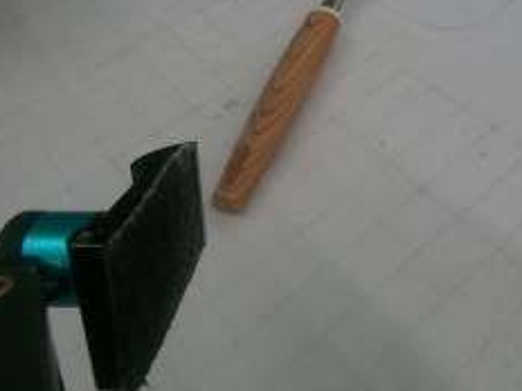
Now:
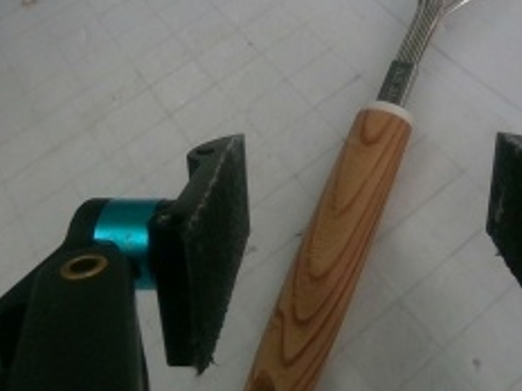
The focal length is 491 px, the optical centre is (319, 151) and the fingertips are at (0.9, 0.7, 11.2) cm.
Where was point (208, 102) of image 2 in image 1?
[207, 34]
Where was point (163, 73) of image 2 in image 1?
[176, 22]
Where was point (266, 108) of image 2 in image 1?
[248, 34]
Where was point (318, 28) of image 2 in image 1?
out of view
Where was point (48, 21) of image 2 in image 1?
[92, 1]
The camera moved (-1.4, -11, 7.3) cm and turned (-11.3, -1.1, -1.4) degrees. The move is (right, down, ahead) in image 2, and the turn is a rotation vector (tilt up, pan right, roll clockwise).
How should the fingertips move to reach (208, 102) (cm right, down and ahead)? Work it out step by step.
Match in image 1: (207, 34)
Lens distortion: small
With the camera's turn undone = (207, 34) rotated by (11.3, 1.1, 1.4) degrees = (214, -77)
Disparity in y = -77 - 102 = -179 px
Pixels from centre = -77 - 151 = -228 px
Depth = (focal length * move down - pixels from centre * move ahead) / disparity = (491 * (-11) - (-228) * 7.3) / (-179) = (-5401 - (-1664.4)) / (-179) = -3736.6 / (-179) = 20.9 cm
Right of the camera = (x - centre x) * depth / focal length = (208 - 319) * 20.9 / 491 = -4.7 cm
Down from the camera = (y - centre y) * depth / focal length = (102 - 151) * 20.9 / 491 = -2.1 cm
From the fingertips = (right, down, depth) - fingertips = (-4.7, -2.1, 20.9) - (0.9, 0.7, 11.2) = (-5.6, -2.8, 9.7) cm
Would the fingertips close on that exact spot? no
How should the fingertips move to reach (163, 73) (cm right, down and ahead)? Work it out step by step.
Match in image 1: (176, 22)
Lens distortion: small
With the camera's turn undone = (176, 22) rotated by (11.3, 1.1, 1.4) degrees = (180, -91)
Disparity in y = -91 - 73 = -164 px
Pixels from centre = -91 - 151 = -242 px
Depth = (focal length * move down - pixels from centre * move ahead) / disparity = (491 * (-11) - (-242) * 7.3) / (-164) = (-5401 - (-1766.6)) / (-164) = -3634.4 / (-164) = 22.2 cm
Right of the camera = (x - centre x) * depth / focal length = (163 - 319) * 22.2 / 491 = -7.1 cm
Down from the camera = (y - centre y) * depth / focal length = (73 - 151) * 22.2 / 491 = -3.5 cm
From the fingertips = (right, down, depth) - fingertips = (-7.1, -3.5, 22.2) - (0.9, 0.7, 11.2) = (-8.0, -4.2, 11.0) cm
Would the fingertips close on that exact spot? no
